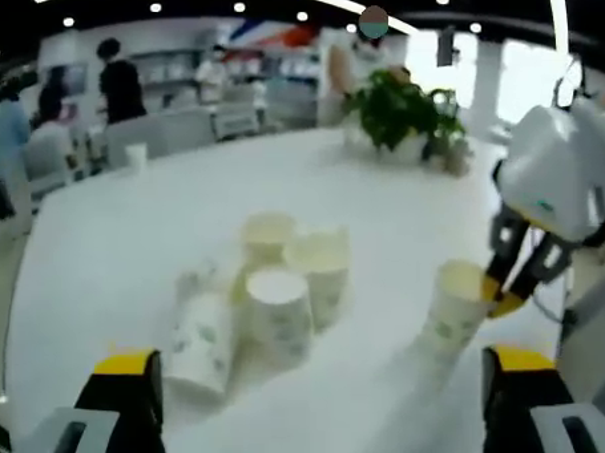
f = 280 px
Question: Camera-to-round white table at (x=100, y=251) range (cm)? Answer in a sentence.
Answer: That's 41.5 centimeters.

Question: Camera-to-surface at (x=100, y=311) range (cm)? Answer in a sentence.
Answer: That's 29.4 centimeters.

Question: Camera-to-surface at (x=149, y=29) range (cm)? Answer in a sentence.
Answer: That's 345.6 centimeters.

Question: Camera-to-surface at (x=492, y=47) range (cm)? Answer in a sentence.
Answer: That's 358.8 centimeters.

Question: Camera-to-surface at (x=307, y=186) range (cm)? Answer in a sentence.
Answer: That's 68.4 centimeters.

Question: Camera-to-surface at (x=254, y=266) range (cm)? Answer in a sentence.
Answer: That's 29.3 centimeters.

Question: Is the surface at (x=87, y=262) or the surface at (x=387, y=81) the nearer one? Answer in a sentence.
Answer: The surface at (x=87, y=262) is the nearer one.

